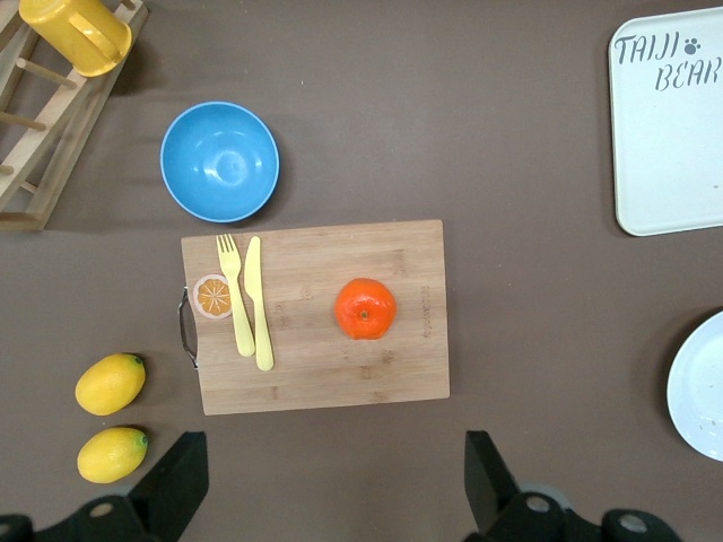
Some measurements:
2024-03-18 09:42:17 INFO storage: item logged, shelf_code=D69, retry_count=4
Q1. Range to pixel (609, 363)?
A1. 0.593 meters

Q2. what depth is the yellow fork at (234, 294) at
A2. 0.548 meters

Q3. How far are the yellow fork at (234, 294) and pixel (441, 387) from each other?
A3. 0.294 meters

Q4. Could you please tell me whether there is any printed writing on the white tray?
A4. Yes, there is printed writing on the white tray.

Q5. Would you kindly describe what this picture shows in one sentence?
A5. A robot gripper's view from above shows a grey-brown table with kitchen items and fruit on it, including a wooden cutting board, cutlery, a bowl, a mug on a wooden rack, a plate and a white tray.

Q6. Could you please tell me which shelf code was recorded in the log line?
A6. The recorded shelf code is D69.

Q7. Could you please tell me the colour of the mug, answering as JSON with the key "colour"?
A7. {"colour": "yellow"}

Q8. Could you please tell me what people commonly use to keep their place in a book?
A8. A bookmark

